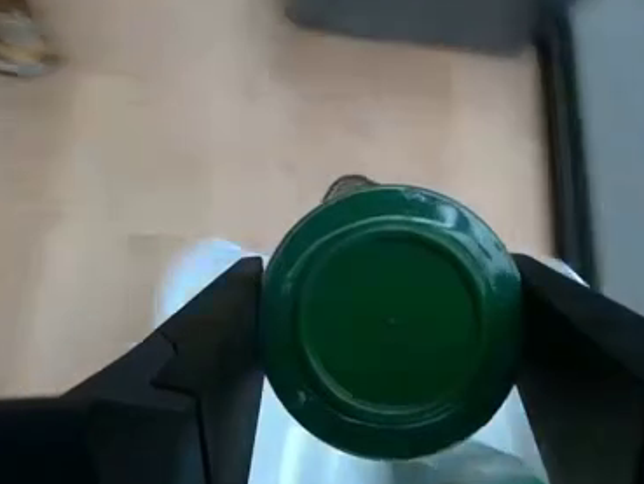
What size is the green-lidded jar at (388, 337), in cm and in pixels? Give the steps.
Physical size ≈ 4.4 cm
Edge pixels: (367, 457), (415, 187)
Size in pixels = √((415 - 367)² + (457 - 187)²) = 274 px
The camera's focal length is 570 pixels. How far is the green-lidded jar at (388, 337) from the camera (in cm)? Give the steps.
Depth = focal length · physical size / size in pixels = 570 · 4.4 / 274 = 9.2 cm
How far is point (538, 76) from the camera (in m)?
0.393
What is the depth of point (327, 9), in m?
0.355
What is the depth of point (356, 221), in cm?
9.0
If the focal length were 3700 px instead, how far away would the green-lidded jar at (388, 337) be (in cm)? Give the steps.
Depth = focal length · physical size / size in pixels = 3700 · 4.4 / 274 = 59.4 cm
